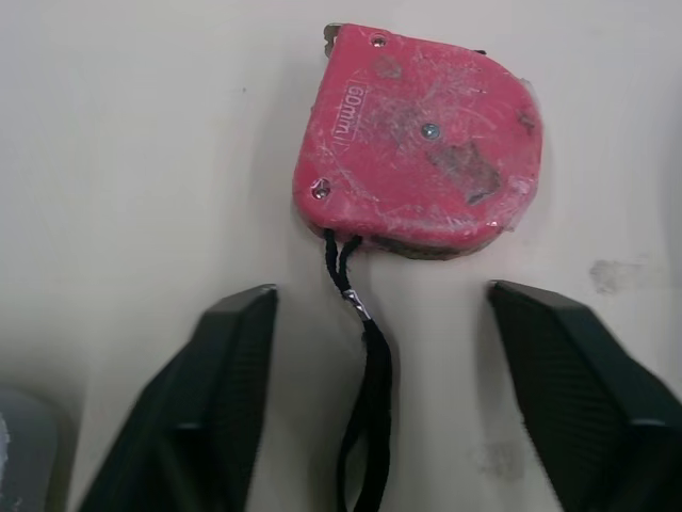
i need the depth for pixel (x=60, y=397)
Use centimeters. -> 9.2 cm
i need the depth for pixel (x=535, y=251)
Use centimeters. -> 10.9 cm
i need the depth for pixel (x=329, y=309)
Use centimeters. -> 10.2 cm
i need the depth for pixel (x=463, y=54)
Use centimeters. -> 11.1 cm
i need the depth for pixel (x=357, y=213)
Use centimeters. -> 9.5 cm
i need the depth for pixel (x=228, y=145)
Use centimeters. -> 12.0 cm
